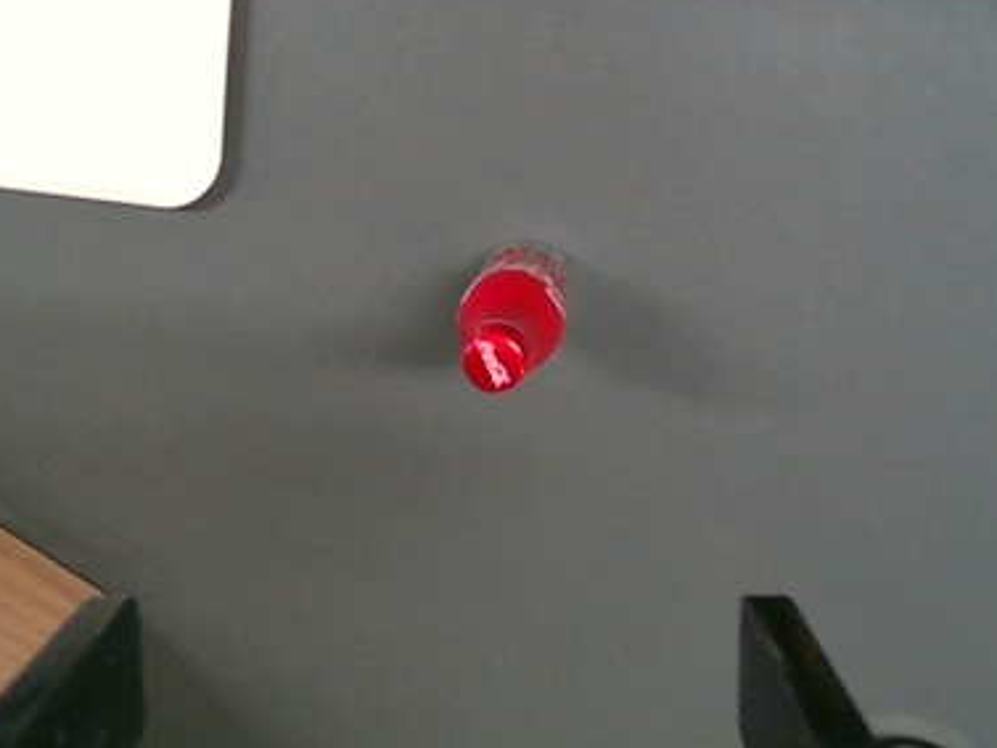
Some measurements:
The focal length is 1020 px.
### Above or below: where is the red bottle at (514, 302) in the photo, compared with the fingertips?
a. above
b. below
a

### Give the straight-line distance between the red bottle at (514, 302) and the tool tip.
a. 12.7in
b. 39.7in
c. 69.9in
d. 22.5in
a

